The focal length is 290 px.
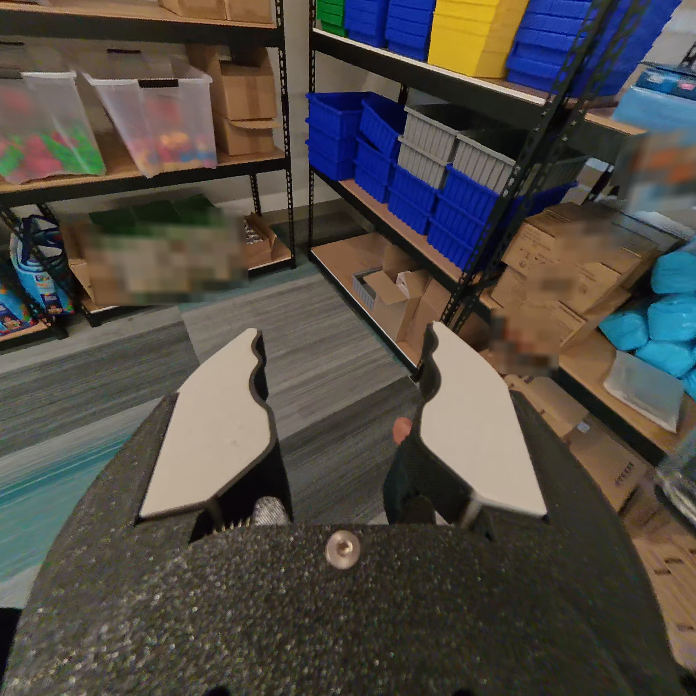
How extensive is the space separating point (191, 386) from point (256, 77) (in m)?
1.721

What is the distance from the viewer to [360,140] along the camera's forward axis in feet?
4.362

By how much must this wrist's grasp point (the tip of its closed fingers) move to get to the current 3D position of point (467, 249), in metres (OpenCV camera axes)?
(0.434, -0.346, 0.910)

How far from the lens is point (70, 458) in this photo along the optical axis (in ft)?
3.832

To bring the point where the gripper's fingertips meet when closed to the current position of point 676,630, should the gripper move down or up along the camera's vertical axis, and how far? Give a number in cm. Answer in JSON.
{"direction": "down", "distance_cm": 85.8}

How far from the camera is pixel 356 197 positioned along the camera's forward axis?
1.416 meters

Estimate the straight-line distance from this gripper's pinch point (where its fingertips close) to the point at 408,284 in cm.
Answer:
127.3

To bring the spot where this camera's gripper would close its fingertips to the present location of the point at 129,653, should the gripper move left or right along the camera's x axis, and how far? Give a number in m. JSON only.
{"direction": "left", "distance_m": 0.028}

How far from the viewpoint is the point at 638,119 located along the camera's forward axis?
1.934ft

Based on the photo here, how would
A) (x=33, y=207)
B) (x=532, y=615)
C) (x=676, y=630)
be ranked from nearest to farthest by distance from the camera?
1. (x=532, y=615)
2. (x=676, y=630)
3. (x=33, y=207)

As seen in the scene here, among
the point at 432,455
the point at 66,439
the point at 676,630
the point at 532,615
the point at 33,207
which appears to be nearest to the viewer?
the point at 532,615

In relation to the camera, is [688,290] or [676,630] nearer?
[688,290]

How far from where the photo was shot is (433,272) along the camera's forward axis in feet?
3.851

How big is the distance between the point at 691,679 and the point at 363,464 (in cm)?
114.4

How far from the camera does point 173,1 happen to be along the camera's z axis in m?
1.051

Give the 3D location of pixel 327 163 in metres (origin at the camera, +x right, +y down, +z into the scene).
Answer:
(-0.102, -0.920, 1.455)

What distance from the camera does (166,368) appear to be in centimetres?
146.9

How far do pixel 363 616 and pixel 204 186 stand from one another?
241.5cm

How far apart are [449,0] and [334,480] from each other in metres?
1.568

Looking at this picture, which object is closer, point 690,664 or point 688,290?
point 688,290

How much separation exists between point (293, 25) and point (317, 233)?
3.792 ft

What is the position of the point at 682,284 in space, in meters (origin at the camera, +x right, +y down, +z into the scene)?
(0.924, -0.175, 0.806)

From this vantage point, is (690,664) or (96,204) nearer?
(690,664)

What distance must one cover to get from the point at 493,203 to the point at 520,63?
1.106ft

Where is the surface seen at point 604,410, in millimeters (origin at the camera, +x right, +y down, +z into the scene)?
(715, 174, 816)

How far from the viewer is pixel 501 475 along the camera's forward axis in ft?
0.214

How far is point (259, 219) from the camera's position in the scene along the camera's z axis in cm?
193.8
